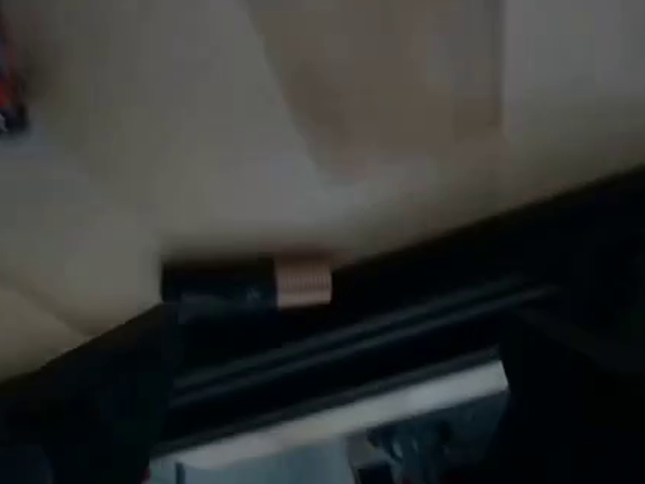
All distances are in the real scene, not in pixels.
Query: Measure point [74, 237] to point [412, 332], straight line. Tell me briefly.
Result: Estimated: 0.102 m.
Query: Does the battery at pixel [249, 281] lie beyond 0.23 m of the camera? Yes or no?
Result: no
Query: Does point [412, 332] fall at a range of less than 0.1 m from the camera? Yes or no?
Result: no
